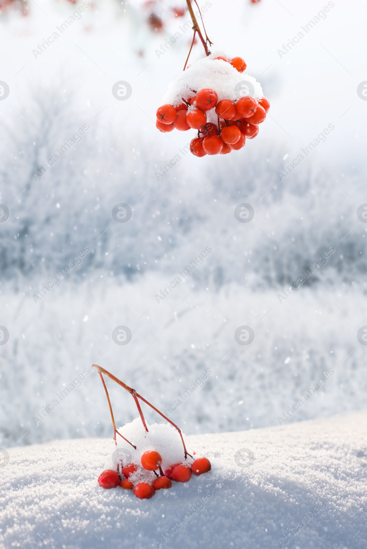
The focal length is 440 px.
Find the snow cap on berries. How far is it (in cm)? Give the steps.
Position in the image: (210, 79)
Edges: (169, 85), (252, 76)
Apparent size = sqrt((252 - 169)^2 + (85 - 76)^2) = 83 px
True size ≈ 3.5 cm
Distance = focal length * true size / apparent size = 440 * 3.5 / 83 = 18.6 cm
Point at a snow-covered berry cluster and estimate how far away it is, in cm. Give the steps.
Position in the image: (214, 105)
Edges: (157, 111), (267, 100)
Apparent size = sqrt((267 - 157)^2 + (111 - 100)^2) = 111 px
True size ≈ 4.7 cm
Distance = focal length * true size / apparent size = 440 * 4.7 / 111 = 18.6 cm
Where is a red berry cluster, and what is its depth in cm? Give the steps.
Position in the image: (159, 480)
Edges: (98, 482), (211, 467)
Apparent size = sqrt((211 - 98)^2 + (482 - 467)^2) = 114 px
True size ≈ 5.4 cm
Distance = focal length * true size / apparent size = 440 * 5.4 / 114 = 20.8 cm
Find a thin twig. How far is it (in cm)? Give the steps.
Position in the image: (190, 49)
Edges: (184, 70), (195, 29)
Apparent size = sqrt((195 - 184)^2 + (70 - 29)^2) = 42 px
True size ≈ 1.7 cm
Distance = focal length * true size / apparent size = 440 * 1.7 / 42 = 17.8 cm
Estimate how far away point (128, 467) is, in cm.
20.8
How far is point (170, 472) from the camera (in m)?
0.211
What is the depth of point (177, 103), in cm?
19.2
